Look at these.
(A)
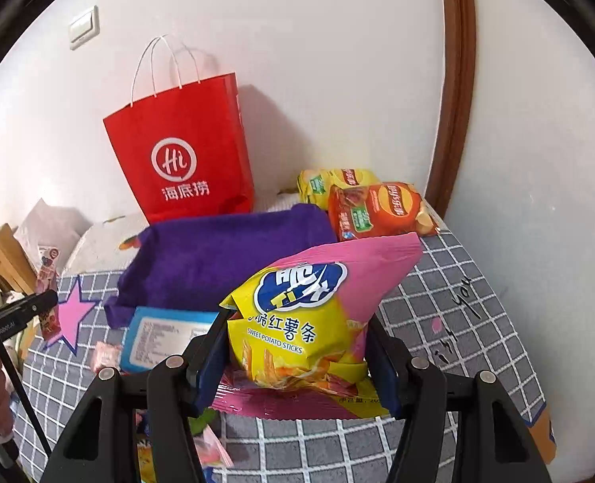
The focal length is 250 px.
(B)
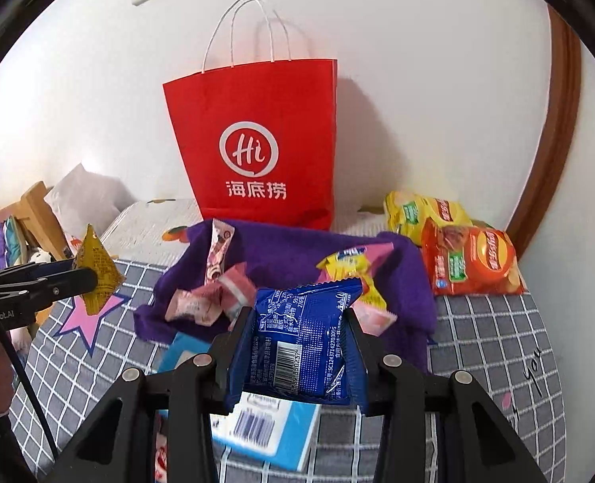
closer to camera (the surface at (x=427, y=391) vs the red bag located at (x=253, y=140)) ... The surface at (x=427, y=391)
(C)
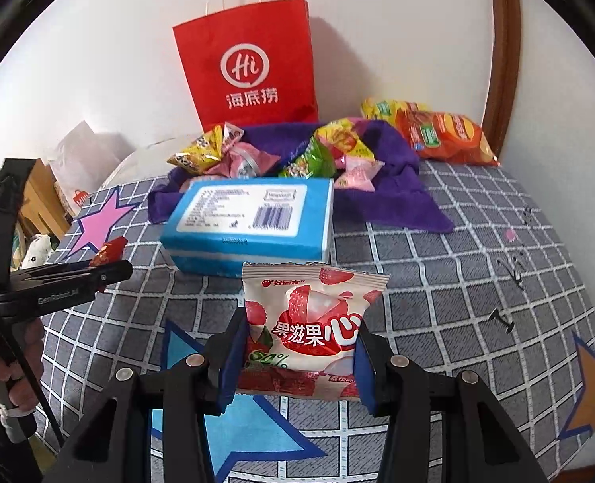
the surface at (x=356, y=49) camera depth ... 0.393 meters
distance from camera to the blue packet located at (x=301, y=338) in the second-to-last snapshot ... 0.100 meters
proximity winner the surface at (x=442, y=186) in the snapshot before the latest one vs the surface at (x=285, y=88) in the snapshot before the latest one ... The surface at (x=285, y=88) in the snapshot before the latest one
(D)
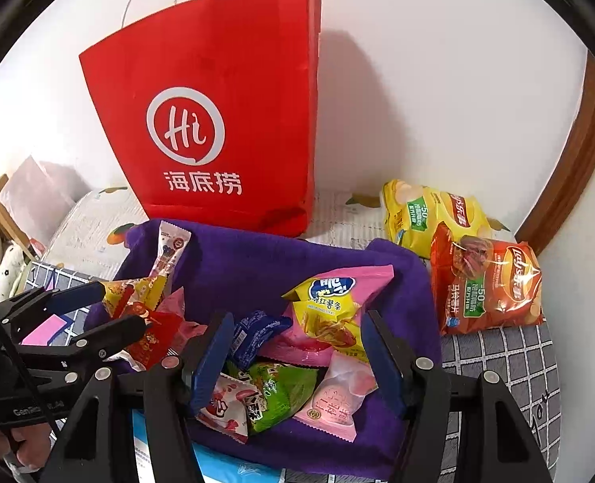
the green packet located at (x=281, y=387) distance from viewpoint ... 0.147 meters
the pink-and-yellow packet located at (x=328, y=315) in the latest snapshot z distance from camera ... 0.175 meters
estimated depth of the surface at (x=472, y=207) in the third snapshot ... 0.268 meters
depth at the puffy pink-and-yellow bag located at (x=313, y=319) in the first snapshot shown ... 0.084 meters
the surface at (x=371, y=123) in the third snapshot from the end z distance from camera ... 0.375 meters
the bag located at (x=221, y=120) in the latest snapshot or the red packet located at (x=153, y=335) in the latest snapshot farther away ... The bag
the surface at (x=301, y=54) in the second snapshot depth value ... 0.308 meters
